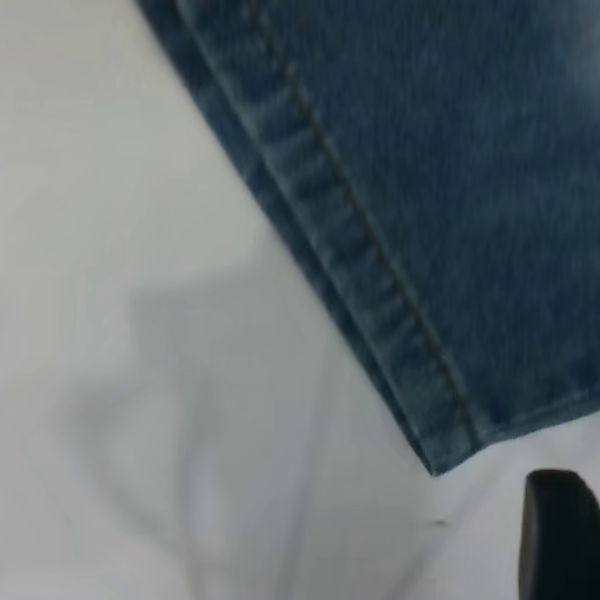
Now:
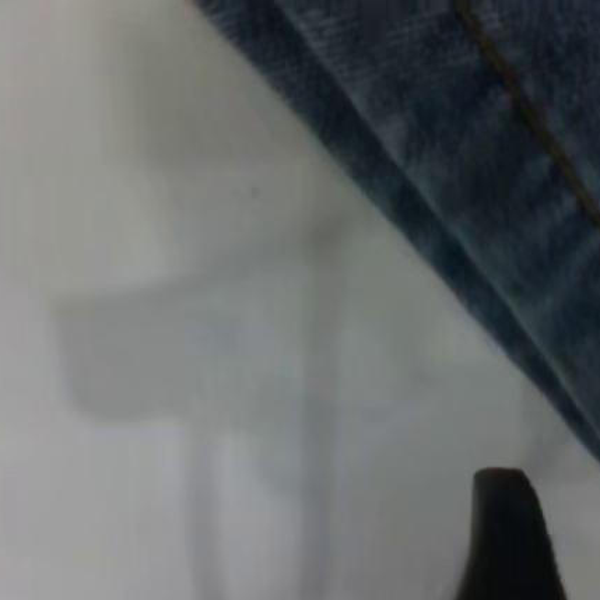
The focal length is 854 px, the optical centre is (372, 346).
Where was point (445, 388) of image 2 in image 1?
[352, 420]
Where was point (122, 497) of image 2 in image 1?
[166, 463]
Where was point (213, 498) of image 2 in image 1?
[215, 472]
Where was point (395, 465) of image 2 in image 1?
[320, 467]
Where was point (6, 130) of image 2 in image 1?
[170, 253]
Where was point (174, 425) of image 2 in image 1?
[205, 421]
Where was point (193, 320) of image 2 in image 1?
[230, 360]
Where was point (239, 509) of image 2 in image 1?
[228, 483]
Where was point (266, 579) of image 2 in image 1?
[233, 539]
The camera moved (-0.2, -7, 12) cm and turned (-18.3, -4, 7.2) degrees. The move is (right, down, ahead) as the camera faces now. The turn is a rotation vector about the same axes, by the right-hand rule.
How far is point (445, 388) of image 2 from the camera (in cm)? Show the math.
Match in image 1: (352, 420)
Lens distortion: small
With the camera's turn undone = (352, 420) rotated by (18.3, 4, -7.2) degrees = (404, 142)
Parallax in y = 142 - 388 = -246 px
Pixels from centre = 142 - 346 = -204 px
Depth = (focal length * move down - pixels from centre * move ahead) / parallax = (854 * (-7) - (-204) * 12) / (-246) = (-5978 - (-2448)) / (-246) = -3530 / (-246) = 14.3 cm
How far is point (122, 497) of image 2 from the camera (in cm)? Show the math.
Match in image 1: (166, 463)
Lens distortion: small
With the camera's turn undone = (166, 463) rotated by (18.3, 4, -7.2) degrees = (227, 210)
Parallax in y = 210 - 497 = -287 px
Pixels from centre = 210 - 346 = -136 px
Depth = (focal length * move down - pixels from centre * move ahead) / parallax = (854 * (-7) - (-136) * 12) / (-287) = (-5978 - (-1632)) / (-287) = -4346 / (-287) = 15.1 cm
